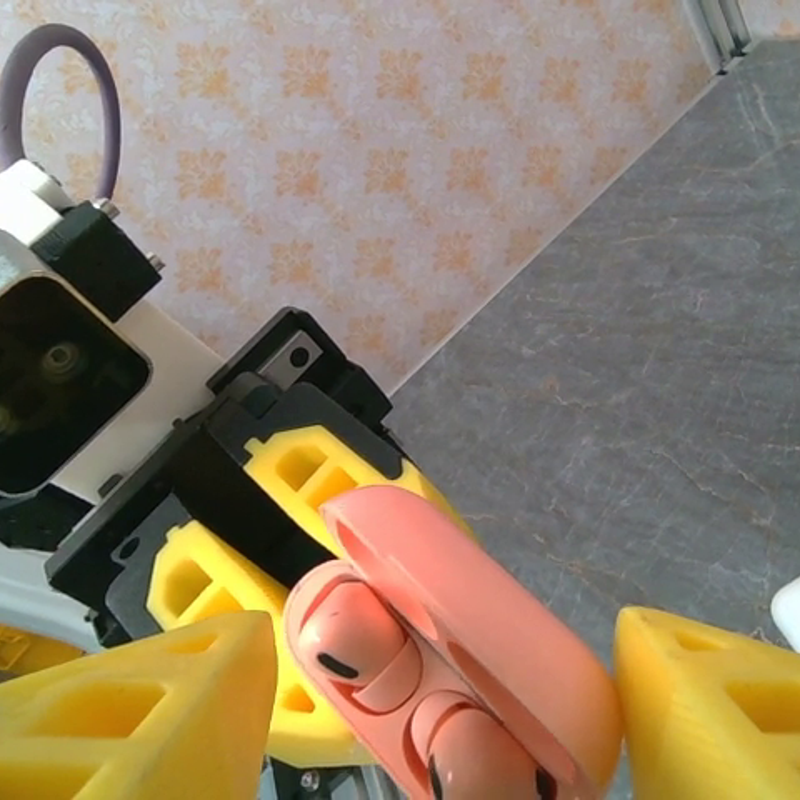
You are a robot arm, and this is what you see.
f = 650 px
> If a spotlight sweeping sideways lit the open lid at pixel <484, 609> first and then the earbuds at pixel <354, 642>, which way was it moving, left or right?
left
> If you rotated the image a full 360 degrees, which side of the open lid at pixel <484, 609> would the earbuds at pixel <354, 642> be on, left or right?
left
